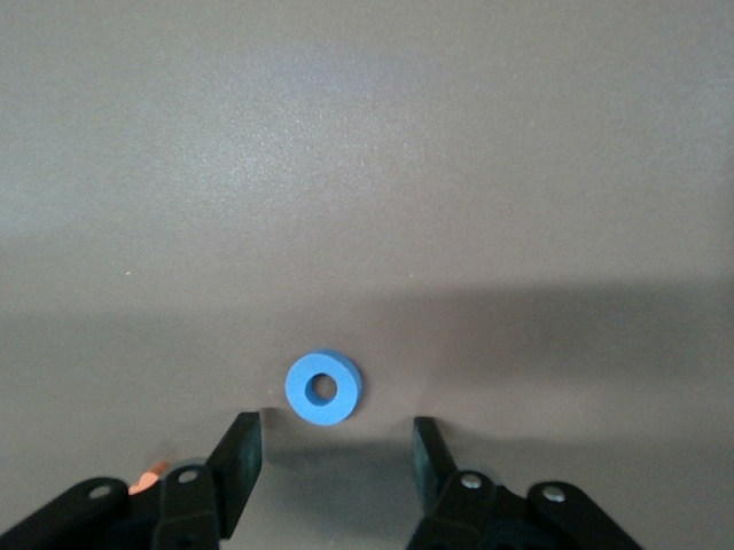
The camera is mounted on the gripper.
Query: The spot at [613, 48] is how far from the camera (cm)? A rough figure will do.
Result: About 13 cm from the camera.
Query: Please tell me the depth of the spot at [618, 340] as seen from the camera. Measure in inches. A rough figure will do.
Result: 6 in from the camera.
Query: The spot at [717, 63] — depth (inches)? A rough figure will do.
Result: Roughly 5 in from the viewpoint.
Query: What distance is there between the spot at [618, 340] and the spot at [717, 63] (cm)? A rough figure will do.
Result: About 9 cm, straight-line.
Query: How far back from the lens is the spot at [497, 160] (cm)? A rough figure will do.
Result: I'd estimate 14 cm.
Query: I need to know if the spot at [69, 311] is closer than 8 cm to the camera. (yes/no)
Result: no
